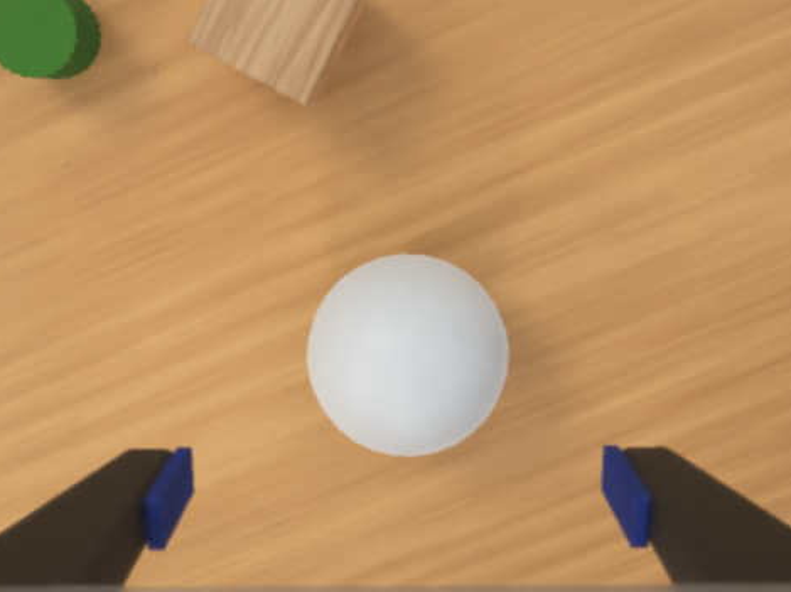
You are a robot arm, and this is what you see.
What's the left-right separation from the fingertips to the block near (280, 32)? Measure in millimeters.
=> Estimate: 29 millimeters left.
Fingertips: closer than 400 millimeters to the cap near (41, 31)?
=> Yes.
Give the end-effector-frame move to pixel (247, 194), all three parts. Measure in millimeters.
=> Shift 45 millimeters left, 23 millimeters up and 152 millimeters forward.
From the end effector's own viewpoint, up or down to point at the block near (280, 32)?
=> Move up in the image.
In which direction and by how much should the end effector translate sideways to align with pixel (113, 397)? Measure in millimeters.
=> 89 millimeters left, more or less.
